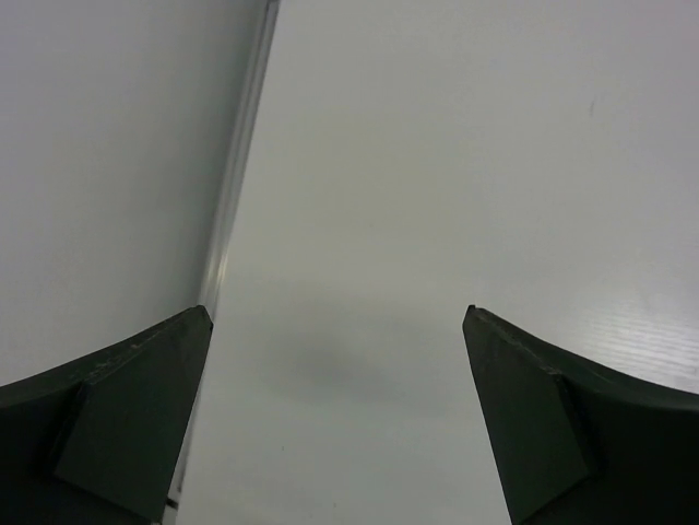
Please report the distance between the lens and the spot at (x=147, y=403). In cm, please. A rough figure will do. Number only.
10
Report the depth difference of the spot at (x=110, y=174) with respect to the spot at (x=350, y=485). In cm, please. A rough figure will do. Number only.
6
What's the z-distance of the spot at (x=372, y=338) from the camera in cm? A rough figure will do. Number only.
39
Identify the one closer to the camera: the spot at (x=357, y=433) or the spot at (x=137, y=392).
spot at (x=137, y=392)
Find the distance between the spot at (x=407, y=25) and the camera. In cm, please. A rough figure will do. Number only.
43
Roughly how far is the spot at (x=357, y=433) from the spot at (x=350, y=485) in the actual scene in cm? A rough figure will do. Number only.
4
